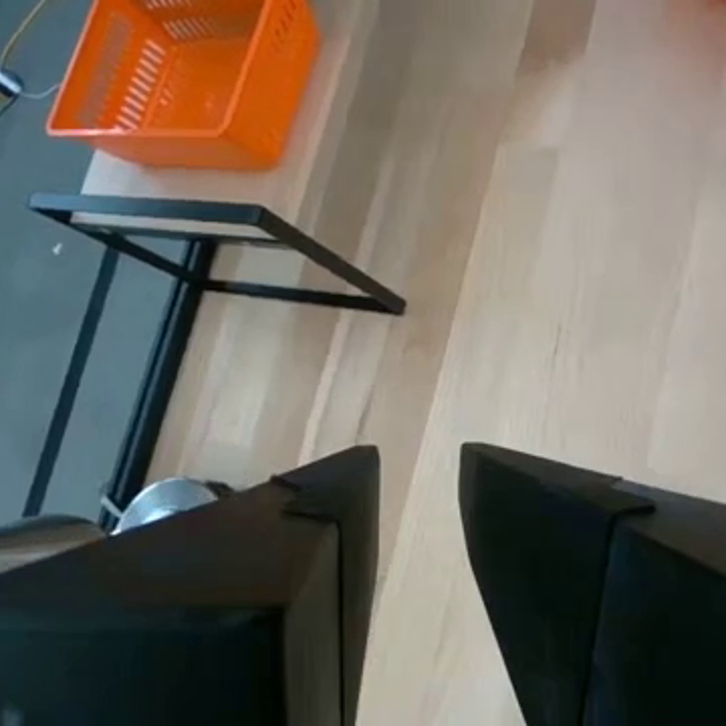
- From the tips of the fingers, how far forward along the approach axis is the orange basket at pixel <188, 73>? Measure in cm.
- Roughly 36.7 centimeters
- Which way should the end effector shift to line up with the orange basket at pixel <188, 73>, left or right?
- Left
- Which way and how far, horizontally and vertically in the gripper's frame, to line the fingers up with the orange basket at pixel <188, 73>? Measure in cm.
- 11.9 centimeters left / 9.2 centimeters up
